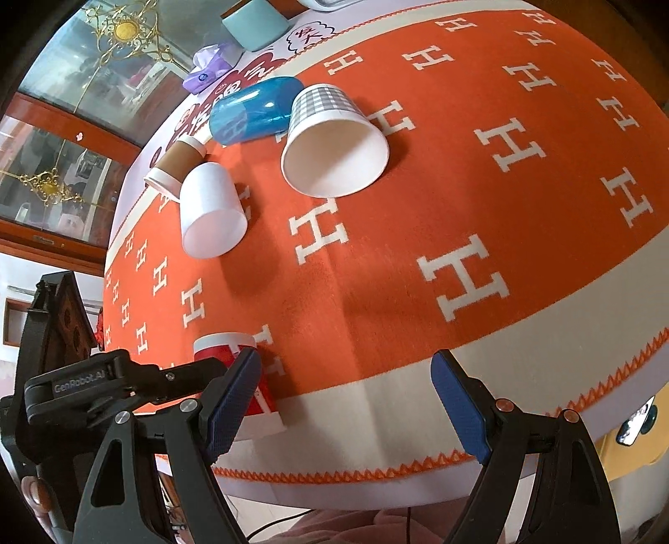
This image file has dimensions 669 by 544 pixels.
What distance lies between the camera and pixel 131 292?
0.360 meters

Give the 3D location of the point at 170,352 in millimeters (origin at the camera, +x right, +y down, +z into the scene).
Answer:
(-227, 85, 273)

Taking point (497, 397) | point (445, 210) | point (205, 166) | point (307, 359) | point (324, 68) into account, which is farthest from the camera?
point (324, 68)

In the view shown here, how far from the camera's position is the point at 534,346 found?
12.7cm

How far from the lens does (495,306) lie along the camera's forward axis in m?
0.143

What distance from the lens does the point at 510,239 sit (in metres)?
0.143

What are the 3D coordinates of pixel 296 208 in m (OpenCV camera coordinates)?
(-0.042, -0.069, 0.218)

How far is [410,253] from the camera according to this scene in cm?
17.1

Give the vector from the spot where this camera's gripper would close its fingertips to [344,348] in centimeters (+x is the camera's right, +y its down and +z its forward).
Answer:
(-0.1, 0.7, 5.1)

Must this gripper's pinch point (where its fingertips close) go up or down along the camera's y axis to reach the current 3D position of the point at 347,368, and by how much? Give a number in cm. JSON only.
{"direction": "down", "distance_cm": 2.1}

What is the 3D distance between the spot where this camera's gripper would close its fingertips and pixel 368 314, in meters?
0.053

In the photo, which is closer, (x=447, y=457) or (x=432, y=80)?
(x=447, y=457)

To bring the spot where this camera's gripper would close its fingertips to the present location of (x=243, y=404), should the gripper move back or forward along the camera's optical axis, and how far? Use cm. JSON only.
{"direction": "back", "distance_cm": 3.7}

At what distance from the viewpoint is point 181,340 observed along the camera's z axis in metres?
0.263

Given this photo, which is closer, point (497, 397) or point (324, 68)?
point (497, 397)

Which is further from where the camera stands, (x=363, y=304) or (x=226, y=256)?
(x=226, y=256)

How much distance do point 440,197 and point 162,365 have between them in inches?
14.99

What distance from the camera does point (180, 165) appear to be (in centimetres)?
26.9

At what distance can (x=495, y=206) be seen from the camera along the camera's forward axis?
5.92 inches

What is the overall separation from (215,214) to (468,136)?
0.727 feet

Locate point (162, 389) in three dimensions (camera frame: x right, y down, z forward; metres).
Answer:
(-0.100, 0.057, 0.107)

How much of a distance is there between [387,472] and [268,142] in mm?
340

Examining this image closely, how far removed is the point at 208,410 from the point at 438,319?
0.454 ft

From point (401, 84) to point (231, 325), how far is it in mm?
295

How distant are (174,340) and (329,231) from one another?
0.245 meters

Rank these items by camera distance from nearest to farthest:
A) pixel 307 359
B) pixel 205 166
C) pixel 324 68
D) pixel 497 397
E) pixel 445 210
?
pixel 497 397
pixel 445 210
pixel 307 359
pixel 205 166
pixel 324 68

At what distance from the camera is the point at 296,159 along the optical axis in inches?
6.41
